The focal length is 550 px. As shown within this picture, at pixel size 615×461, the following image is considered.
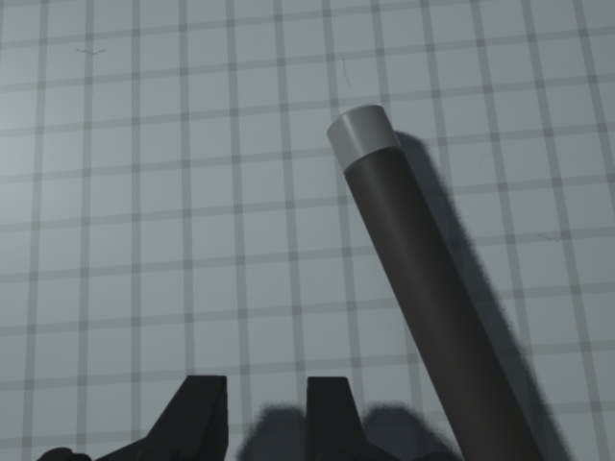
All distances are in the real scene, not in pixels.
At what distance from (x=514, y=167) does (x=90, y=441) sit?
120 millimetres

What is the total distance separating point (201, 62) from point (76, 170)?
0.142 feet

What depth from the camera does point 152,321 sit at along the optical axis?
13.3cm

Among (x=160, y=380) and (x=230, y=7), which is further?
(x=230, y=7)

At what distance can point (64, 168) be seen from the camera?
14.3 cm

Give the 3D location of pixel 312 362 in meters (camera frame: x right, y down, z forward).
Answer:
(0.001, 0.031, 0.129)

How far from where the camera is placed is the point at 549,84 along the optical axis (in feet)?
0.458

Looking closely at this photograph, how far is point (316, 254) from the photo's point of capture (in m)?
0.134

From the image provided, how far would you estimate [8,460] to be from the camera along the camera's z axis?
0.422 ft

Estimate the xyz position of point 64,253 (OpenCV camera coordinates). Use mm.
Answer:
(-61, 6, 139)

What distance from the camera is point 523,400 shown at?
0.124 meters

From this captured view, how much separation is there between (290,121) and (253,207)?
0.081ft

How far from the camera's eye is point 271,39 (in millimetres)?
147

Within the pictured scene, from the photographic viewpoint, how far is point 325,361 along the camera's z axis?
129 mm

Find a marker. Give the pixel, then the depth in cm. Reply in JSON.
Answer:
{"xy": [430, 291], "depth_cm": 11.6}

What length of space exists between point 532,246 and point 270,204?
64 mm
